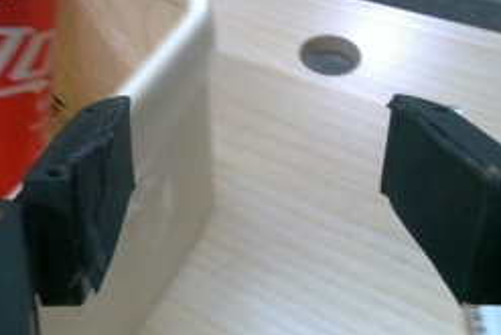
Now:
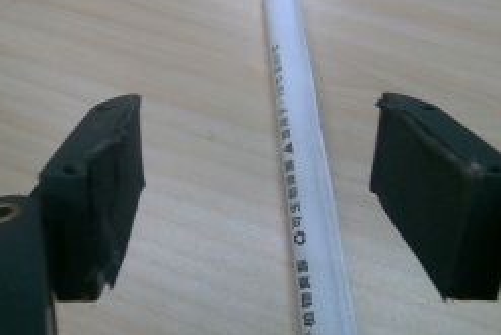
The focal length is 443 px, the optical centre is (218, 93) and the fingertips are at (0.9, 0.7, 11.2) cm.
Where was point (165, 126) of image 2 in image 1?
[364, 245]
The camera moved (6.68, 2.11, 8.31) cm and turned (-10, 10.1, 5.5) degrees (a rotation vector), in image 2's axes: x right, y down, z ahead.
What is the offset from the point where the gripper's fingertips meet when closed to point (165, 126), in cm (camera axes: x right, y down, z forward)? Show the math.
In image 1: (364, 245)
Lens distortion: small
Without the rotation = (364, 245) rotated by (10, -10.1, -5.5) degrees = (286, 148)
Shift in x = 286 - 165 = 121 px
Pixels from centre = 286 - 218 = 68 px
Depth = (focal length * move right - pixels from centre * move ahead) / shift = (443 * 6.68 - 68 * 8.31) / 121 = (2959.24 - 565.08) / 121 = 2394.16 / 121 = 19.8 cm
Right of the camera = (x - centre x) * depth / focal length = (165 - 218) * 19.8 / 443 = -2.4 cm
Down from the camera = (y - centre y) * depth / focal length = (126 - 93) * 19.8 / 443 = 1.5 cm
Offset = (right, down, depth) - fingertips = (-2.4, 1.5, 19.8) - (0.9, 0.7, 11.2) = (-3.3, 0.8, 8.6) cm
Between the fingers? no
